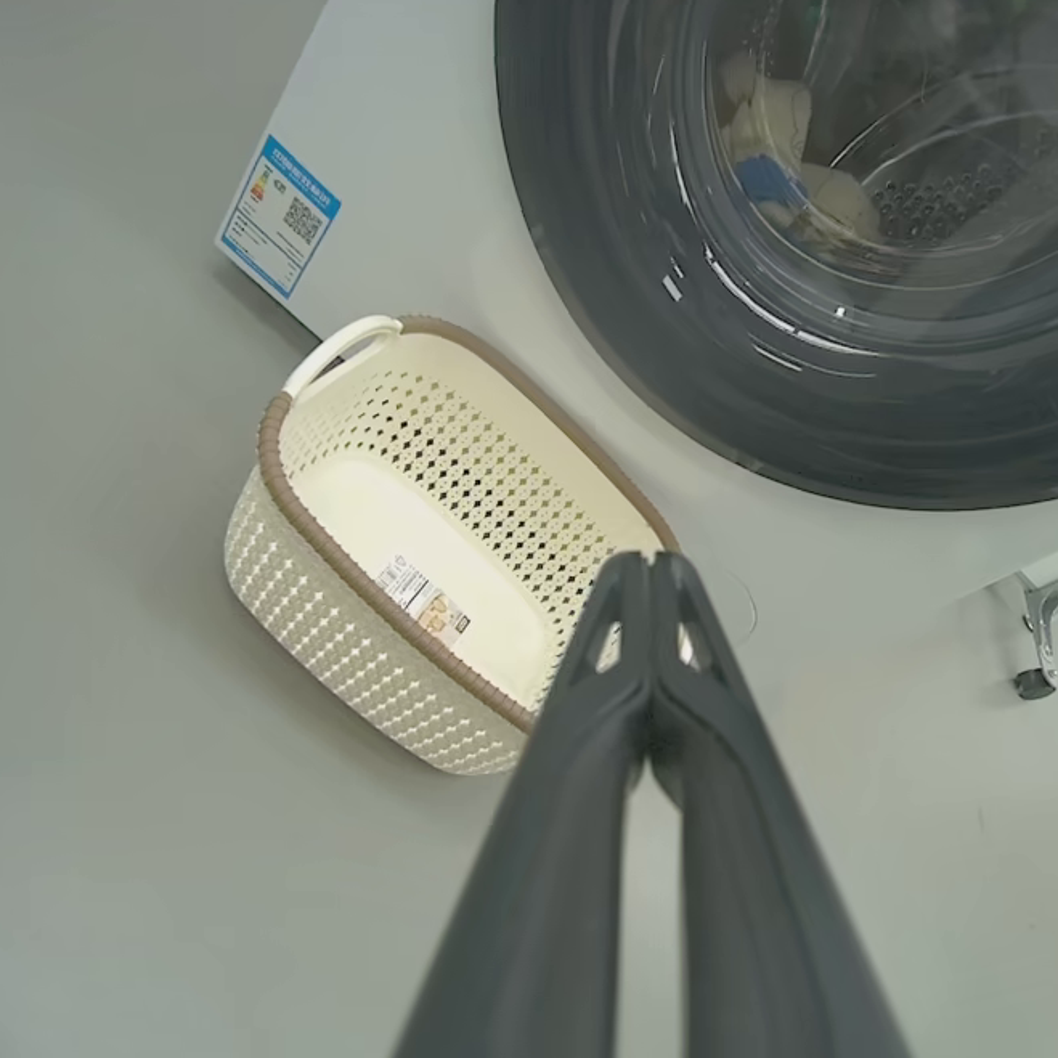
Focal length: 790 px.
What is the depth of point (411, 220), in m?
0.541
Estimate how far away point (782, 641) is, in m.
0.657
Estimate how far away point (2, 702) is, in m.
0.392
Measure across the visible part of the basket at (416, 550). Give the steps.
True span ≈ 24.5 cm
Edge pixels: (319, 678), (538, 391)
Apparent span = √((538 − 319)² + (678 − 391)²) = 361 px
